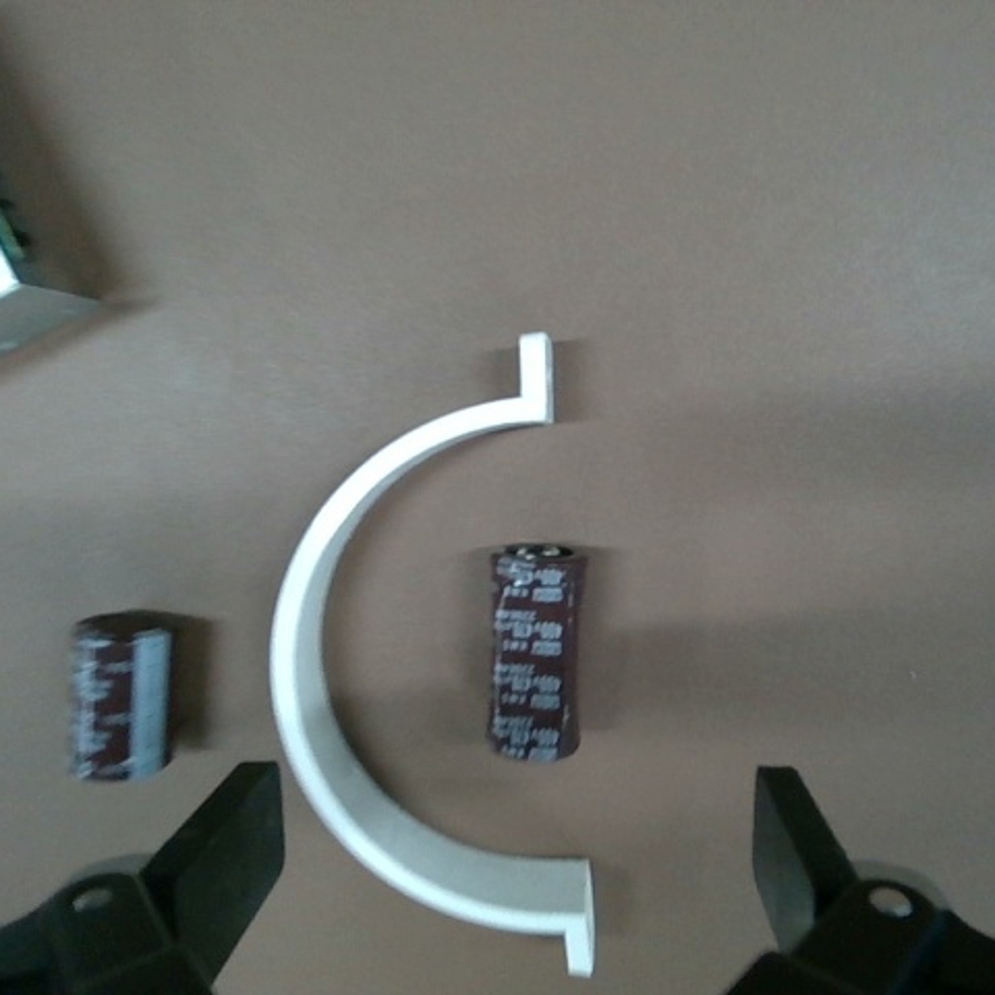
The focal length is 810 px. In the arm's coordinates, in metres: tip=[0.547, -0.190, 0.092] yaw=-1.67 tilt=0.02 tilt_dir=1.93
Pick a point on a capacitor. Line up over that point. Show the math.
Capacitor: at (535, 651)
Going straight down, the gripper lands at: (537, 693)
Gap right in the picture ≈ 0.000 m
Gap up in the picture ≈ 0.012 m
Picture right, in the arm's axes = (cos(yaw), sin(yaw)) = (cos(-1.67), sin(-1.67)) = (-0.099, -0.995)
Picture up, in the arm's axes = (-sin(yaw), cos(yaw)) = (0.995, -0.099)
Move = gap right × picture right + gap up × picture up = 0.000 × (-0.099, -0.995) + 0.012 × (0.995, -0.099) = (0.012, -0.001) m
New position = tip + move = (0.547, -0.190) + (0.012, -0.001) = (0.559, -0.191) m
Length of the move = √(0.012² + (-0.001)²) = 0.012 m
Lined up to begin with (within 0.02 m)? 0.012 < 0.02, so yes
